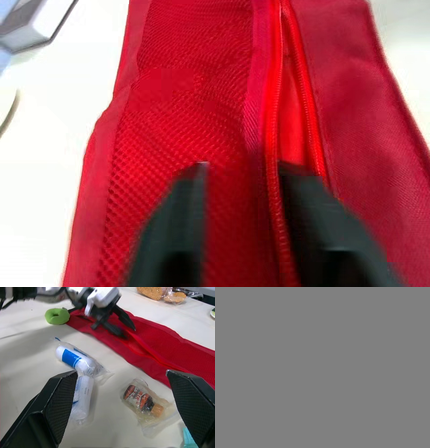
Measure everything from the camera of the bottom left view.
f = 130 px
* **camera range to pixel x=48, y=301 (m):** 0.30
* **Distance (pixel x=88, y=344, pixel x=48, y=301) (m):** 0.13
* **viewer distance to pixel x=126, y=401 (m):** 0.22
* **distance camera to pixel x=160, y=389 (m):** 0.24
* **measured distance pixel x=185, y=393 to pixel x=126, y=401 (m):** 0.15
* **camera range to pixel x=185, y=393 (m):** 0.08
* **camera proximity pixel x=88, y=344 vs pixel x=178, y=370:** pixel x=178, y=370
